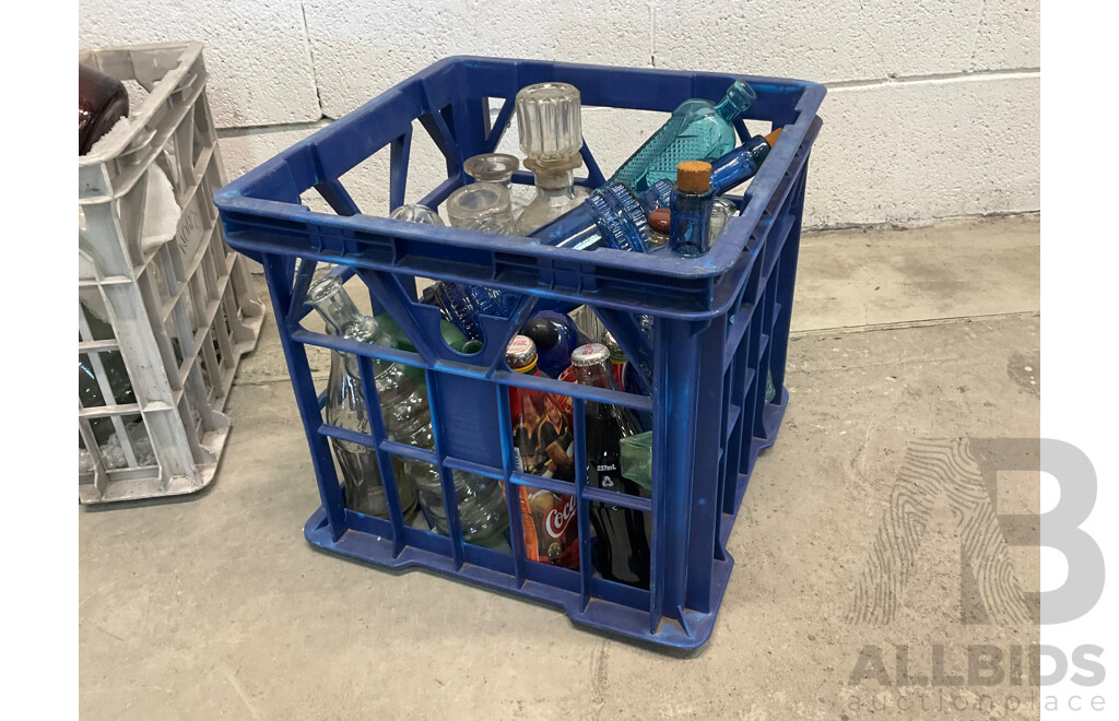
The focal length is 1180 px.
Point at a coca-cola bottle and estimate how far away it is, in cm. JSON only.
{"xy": [609, 477], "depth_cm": 83.3}
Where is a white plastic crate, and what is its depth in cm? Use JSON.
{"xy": [155, 287], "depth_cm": 91.9}
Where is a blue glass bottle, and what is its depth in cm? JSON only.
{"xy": [626, 204], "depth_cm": 80.7}
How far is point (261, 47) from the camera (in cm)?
122.3
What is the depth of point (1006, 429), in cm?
102.1
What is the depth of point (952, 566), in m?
0.891
